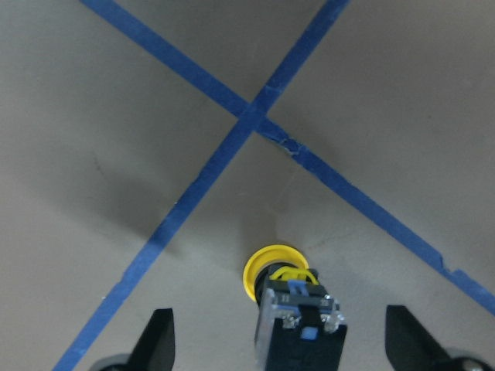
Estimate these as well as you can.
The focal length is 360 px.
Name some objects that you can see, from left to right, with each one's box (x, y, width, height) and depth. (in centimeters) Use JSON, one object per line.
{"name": "blue tape", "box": [53, 0, 295, 371], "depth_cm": 19.5}
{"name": "yellow ring", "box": [243, 244, 66, 57], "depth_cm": 20.8}
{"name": "blue tape", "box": [258, 119, 237, 196], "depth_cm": 20.1}

